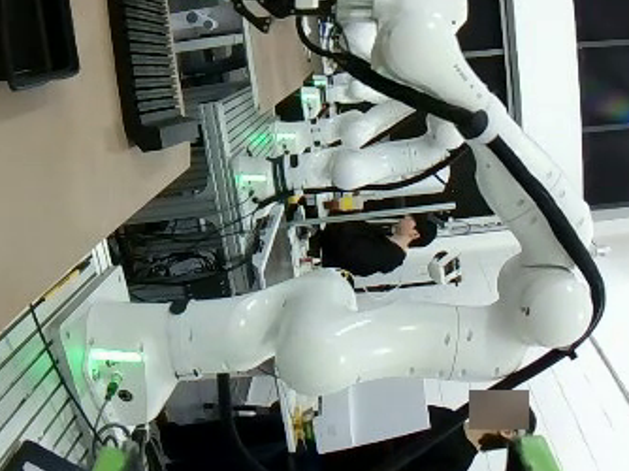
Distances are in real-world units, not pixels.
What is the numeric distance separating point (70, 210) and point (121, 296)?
1.431 feet

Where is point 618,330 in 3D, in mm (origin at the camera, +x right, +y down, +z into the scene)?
(1835, 572, 3802)

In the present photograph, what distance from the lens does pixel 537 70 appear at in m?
4.88

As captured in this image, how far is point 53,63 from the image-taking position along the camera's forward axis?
2.117 ft

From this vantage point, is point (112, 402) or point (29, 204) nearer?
point (29, 204)

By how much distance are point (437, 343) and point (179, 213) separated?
1.42 metres

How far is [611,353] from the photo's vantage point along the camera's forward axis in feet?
11.87

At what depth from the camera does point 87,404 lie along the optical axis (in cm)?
91.1

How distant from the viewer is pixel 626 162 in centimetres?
504.5

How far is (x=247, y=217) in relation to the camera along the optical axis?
2029 millimetres

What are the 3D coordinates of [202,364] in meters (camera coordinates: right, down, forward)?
(-0.161, 0.185, 0.957)

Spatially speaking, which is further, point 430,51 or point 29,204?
point 430,51

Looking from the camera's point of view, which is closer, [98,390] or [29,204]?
[29,204]

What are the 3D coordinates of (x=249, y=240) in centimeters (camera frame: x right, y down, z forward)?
(-20.0, 1.4, 208.4)

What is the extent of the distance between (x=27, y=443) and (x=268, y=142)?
5.909ft

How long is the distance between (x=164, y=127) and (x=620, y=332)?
3611 mm

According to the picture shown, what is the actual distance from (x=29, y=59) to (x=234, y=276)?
1481mm

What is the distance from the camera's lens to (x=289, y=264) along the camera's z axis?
2.60m

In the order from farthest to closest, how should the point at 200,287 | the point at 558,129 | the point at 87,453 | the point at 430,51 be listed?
the point at 558,129
the point at 200,287
the point at 87,453
the point at 430,51

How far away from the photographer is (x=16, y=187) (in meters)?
0.57

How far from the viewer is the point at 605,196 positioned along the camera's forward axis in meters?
5.16

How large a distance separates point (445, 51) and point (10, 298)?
1.976 feet

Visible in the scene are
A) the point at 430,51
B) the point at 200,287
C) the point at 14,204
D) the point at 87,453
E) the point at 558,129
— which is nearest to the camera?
the point at 14,204
